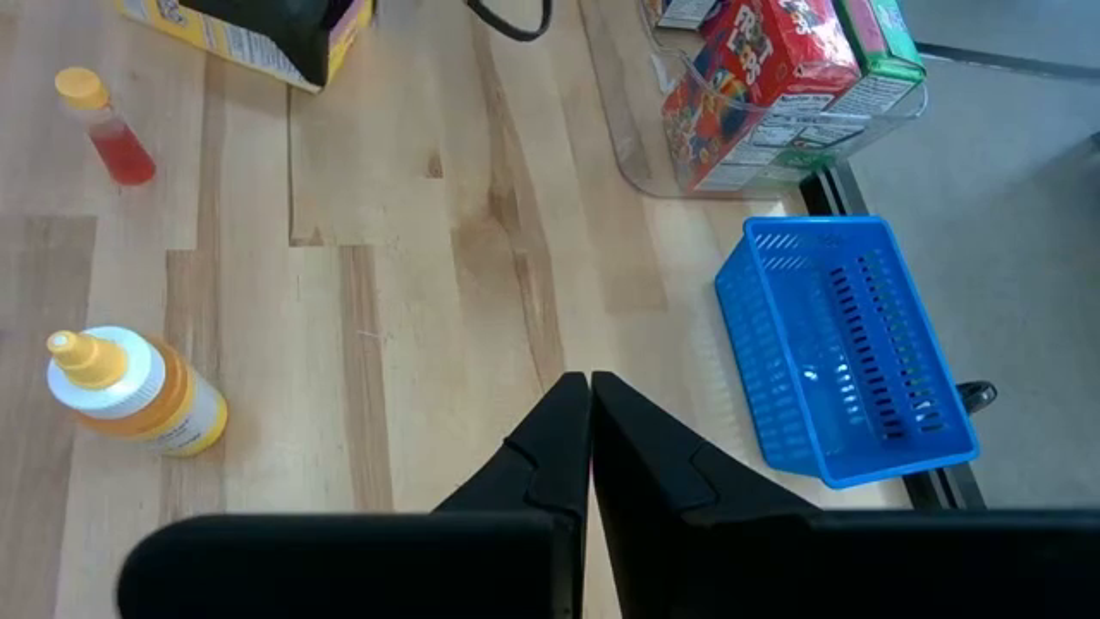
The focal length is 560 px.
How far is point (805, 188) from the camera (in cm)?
41.9
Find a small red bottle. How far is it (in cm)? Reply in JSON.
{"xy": [81, 88], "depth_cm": 23.3}
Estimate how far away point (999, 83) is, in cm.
220.6
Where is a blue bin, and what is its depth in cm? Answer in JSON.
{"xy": [861, 422], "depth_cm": 36.2}
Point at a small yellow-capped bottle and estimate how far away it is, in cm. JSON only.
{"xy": [140, 396], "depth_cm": 17.8}
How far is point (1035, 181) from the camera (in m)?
2.029
